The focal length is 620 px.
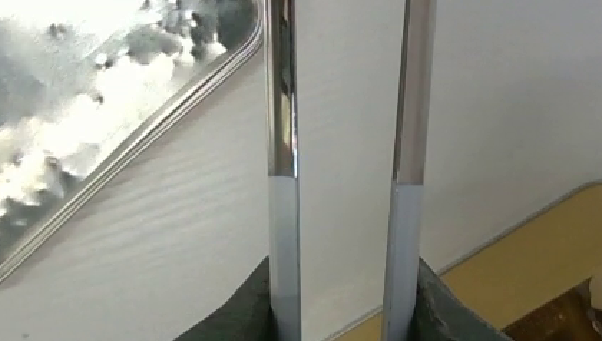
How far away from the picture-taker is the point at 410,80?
0.341 ft

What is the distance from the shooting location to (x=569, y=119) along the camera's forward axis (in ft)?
0.814

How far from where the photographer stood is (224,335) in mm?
94

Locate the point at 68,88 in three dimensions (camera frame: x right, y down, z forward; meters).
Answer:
(-0.089, -0.032, 0.249)

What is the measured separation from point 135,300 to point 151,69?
0.101 meters

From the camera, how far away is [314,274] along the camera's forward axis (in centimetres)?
26.9

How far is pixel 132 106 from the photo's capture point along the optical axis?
0.820 feet

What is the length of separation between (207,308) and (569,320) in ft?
0.500

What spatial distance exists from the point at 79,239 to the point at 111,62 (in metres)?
0.077

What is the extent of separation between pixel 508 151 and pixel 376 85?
0.203 ft

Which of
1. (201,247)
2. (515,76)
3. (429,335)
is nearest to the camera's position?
(429,335)

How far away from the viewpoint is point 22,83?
24.9 cm

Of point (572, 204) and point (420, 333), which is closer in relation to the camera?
point (420, 333)

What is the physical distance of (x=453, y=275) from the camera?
260 millimetres

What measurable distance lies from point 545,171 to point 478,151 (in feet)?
0.101

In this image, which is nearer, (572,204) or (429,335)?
(429,335)

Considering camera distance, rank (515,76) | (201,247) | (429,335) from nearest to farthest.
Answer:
(429,335) → (515,76) → (201,247)

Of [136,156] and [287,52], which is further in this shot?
[136,156]

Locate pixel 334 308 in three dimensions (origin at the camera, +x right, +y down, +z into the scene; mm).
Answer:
(15, 62, 273)

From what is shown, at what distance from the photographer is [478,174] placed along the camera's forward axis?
25.5 cm

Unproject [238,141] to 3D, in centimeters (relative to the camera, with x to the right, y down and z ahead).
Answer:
(-2.5, -1.2, 25.5)

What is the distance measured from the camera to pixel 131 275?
0.890 ft

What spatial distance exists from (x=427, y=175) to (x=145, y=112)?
117 mm
